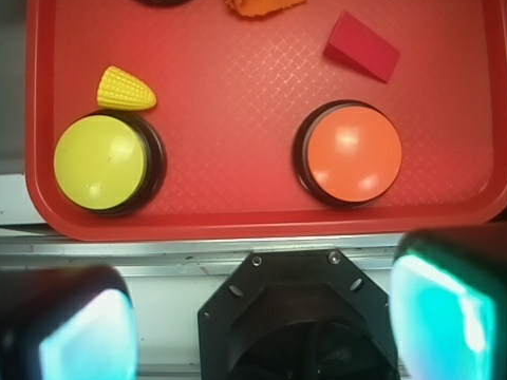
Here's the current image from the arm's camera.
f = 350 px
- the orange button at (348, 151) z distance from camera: 276 millimetres
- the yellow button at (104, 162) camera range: 258 millimetres
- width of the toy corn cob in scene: 29 millimetres
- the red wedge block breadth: 35 millimetres
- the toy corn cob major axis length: 42 millimetres
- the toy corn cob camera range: 277 millimetres
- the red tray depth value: 298 millimetres
